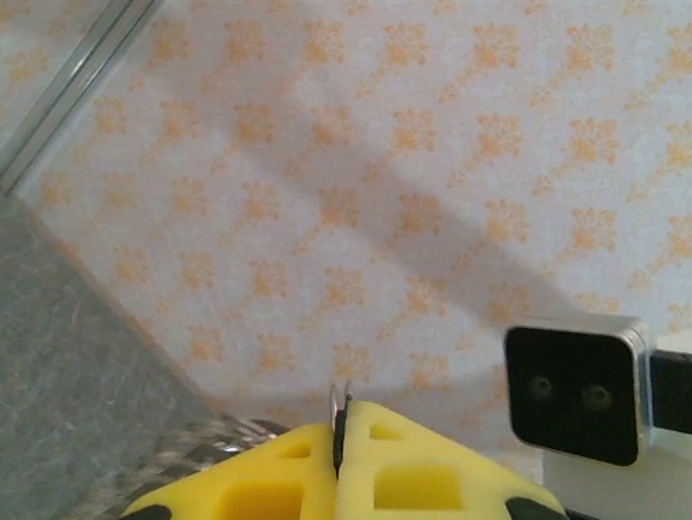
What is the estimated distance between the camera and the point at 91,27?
2.056 feet

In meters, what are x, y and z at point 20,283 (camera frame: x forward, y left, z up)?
(0.593, 0.354, -0.025)

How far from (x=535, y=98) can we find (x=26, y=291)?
0.584 m

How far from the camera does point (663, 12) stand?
0.543 metres

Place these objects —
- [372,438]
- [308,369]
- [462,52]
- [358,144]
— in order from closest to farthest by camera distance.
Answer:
[372,438], [462,52], [358,144], [308,369]

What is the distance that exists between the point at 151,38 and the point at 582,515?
0.657 metres

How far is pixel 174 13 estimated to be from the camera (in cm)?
63.6

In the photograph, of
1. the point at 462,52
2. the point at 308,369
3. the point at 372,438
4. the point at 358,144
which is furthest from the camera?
the point at 308,369

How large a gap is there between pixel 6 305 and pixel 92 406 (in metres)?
0.136

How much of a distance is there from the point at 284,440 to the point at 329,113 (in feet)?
1.899

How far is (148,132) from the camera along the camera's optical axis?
673mm

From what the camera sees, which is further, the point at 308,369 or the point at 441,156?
the point at 308,369

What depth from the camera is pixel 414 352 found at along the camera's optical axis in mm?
665

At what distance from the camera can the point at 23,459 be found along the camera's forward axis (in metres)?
0.459

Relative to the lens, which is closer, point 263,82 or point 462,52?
point 462,52

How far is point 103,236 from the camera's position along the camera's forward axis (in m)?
0.713

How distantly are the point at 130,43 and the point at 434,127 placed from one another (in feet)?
1.243

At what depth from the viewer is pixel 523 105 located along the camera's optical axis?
23.13 inches

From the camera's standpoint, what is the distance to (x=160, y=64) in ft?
2.141

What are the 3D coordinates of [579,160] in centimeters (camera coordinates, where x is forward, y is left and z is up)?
(58.8, -24.7, 10.6)

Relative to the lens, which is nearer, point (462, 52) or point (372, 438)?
point (372, 438)

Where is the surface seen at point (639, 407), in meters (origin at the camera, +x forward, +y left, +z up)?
(0.165, -0.085, -0.043)

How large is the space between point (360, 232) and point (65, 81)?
0.402 meters
